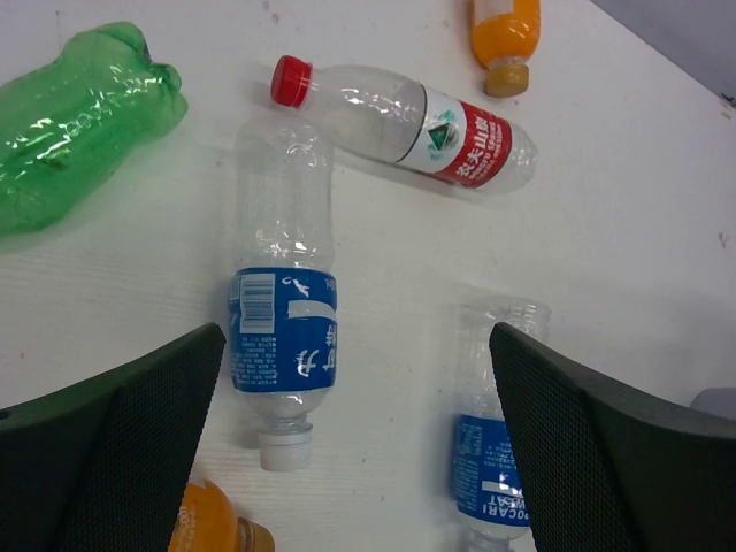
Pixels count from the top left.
Would moving the gripper 100 millimetres in its pointing direction leave it still before the orange bottle seen at (504, 31)?
Answer: Yep
teleop check: sideways distance from claw to the blue-labelled bottle seen at (282, 288)? Use mm. Number only. Count left as positive.
Answer: 43
Say how far the tool tip is from the green bottle seen at (77, 114). Use mm. Number only.
Answer: 188
How far should the end effector advance along its axis to be level with the blue-labelled bottle seen at (282, 288)? Use mm. Number only.
Answer: 82
Which way is the orange bottle seen at (504, 31) from the fingertips, left or right, and how far? Use mm. Number only. Use signs: + is left.
Answer: -130
